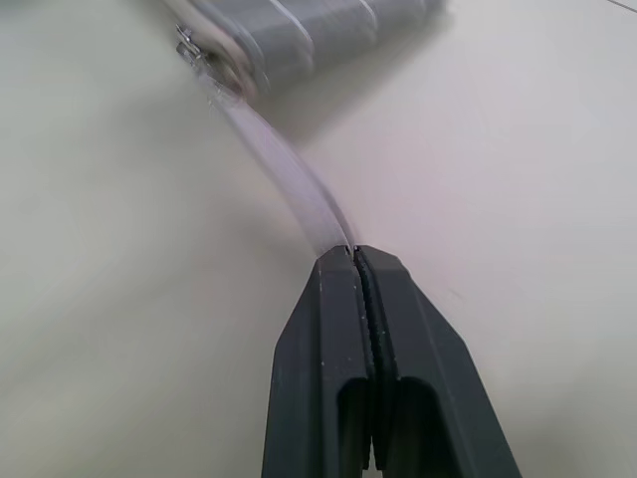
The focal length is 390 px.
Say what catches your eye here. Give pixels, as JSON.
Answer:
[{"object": "clear zipper pull strip", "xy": [290, 189]}]

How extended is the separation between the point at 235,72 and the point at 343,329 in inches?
3.08

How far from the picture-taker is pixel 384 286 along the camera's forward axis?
0.233 ft

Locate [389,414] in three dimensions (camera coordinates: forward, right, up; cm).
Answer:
(6.1, 1.1, -2.7)

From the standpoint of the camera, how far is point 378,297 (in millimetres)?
69

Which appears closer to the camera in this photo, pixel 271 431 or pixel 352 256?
pixel 271 431

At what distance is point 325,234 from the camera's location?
3.52 inches

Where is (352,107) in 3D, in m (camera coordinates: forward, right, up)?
(0.136, 0.013, 0.046)

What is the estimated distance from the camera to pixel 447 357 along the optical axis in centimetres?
6.2

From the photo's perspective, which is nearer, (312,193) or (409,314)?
(409,314)

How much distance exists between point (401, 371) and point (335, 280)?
22 millimetres

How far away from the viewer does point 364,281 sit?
7.5cm

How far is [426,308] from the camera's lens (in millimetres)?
70

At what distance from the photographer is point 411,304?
6.8 centimetres

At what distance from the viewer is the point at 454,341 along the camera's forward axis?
0.213ft
